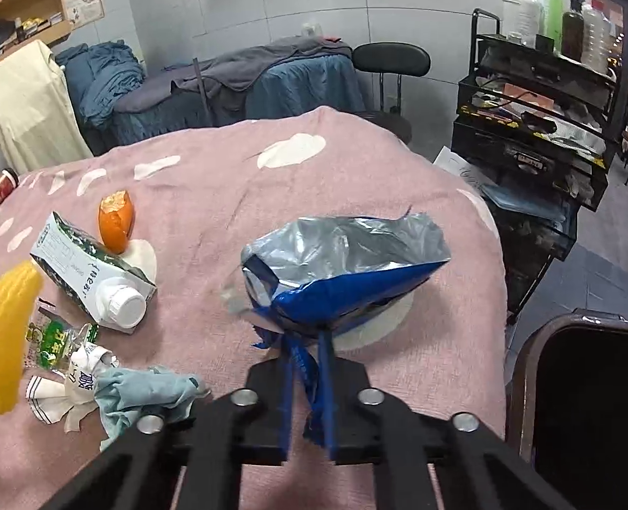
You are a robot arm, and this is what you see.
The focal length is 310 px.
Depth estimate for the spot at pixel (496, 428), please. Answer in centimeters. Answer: 13.1 centimeters
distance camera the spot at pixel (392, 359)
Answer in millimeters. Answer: 136 millimeters
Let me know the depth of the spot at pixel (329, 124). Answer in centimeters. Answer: 31.5 centimeters
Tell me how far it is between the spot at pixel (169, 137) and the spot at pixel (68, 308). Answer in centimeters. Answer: 32.8 centimeters
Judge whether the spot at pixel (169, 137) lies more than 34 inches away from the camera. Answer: no
